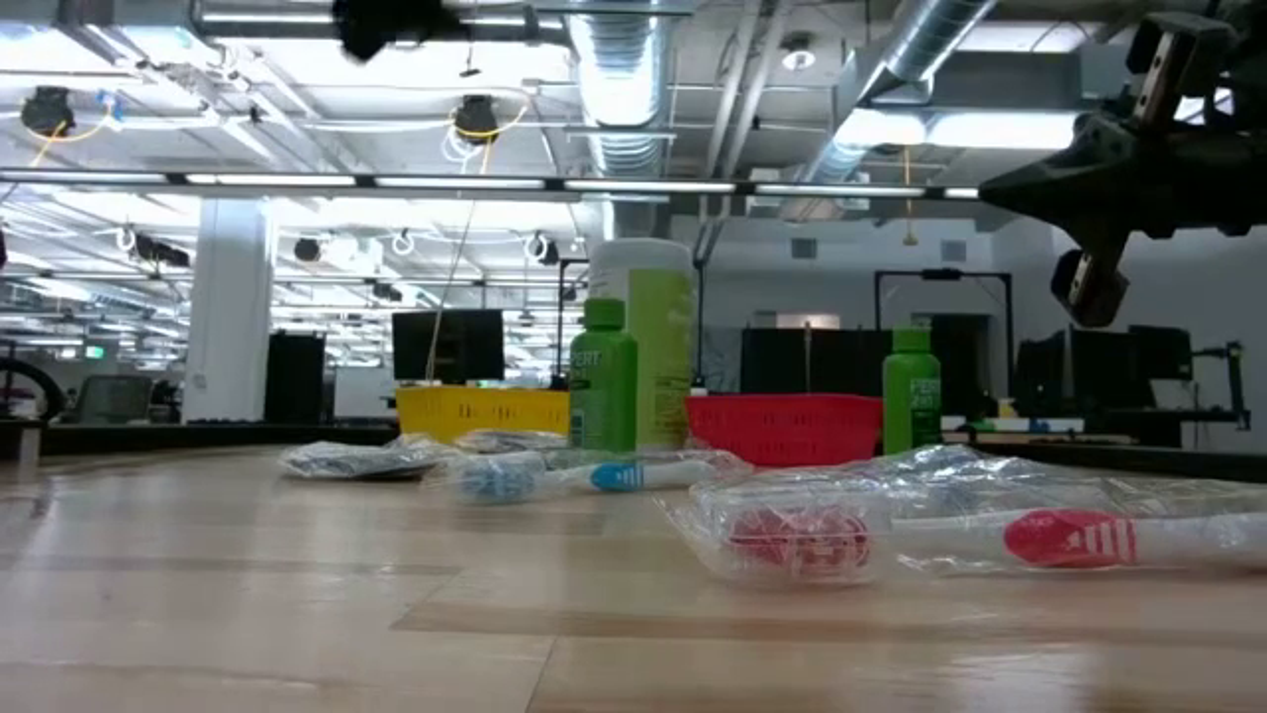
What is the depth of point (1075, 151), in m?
0.398
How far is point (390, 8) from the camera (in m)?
0.384
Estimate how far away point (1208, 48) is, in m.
0.323
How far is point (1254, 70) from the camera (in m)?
0.390
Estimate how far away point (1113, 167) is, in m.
0.368
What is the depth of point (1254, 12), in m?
0.390
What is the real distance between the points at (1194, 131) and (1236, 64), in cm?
5.3
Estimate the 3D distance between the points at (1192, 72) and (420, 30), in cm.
42.1
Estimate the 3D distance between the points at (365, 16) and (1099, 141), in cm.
45.0
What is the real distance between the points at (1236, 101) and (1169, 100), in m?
0.089
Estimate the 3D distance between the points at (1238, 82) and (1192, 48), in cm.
12.1
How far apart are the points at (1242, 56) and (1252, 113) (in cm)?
3.7
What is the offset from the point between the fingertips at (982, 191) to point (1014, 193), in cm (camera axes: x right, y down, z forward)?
1.3, 0.4, -1.1
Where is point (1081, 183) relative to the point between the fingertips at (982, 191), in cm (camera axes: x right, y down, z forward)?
4.2, 0.3, -3.0
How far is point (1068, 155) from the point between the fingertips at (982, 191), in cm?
5.2
